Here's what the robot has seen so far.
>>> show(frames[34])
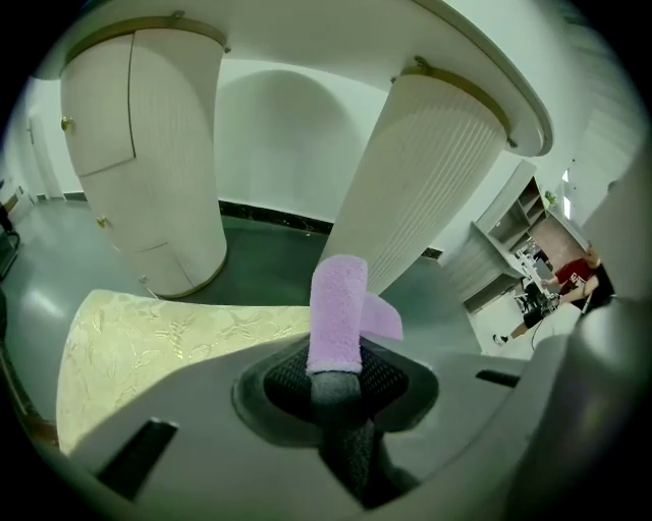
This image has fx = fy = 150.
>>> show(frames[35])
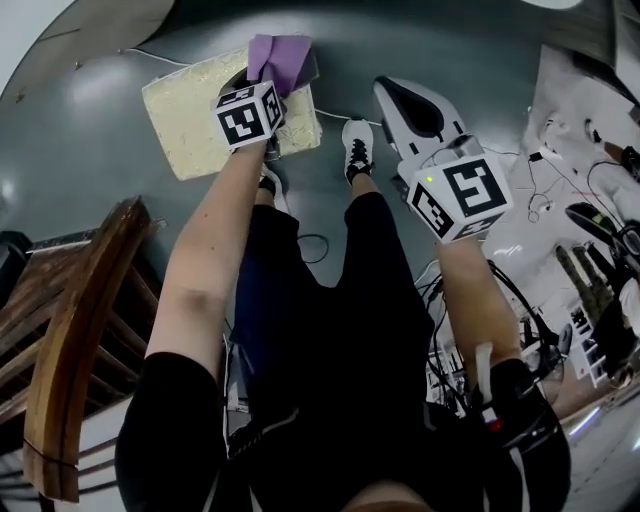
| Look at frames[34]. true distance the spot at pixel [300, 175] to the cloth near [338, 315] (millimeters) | 708 |
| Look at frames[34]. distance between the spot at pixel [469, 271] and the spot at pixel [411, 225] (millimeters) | 1146 |
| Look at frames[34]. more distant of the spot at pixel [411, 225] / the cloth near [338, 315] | spot at pixel [411, 225] |
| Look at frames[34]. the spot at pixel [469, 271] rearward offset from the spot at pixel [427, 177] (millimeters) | 724 |
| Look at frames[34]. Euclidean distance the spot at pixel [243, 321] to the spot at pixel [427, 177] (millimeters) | 332 |
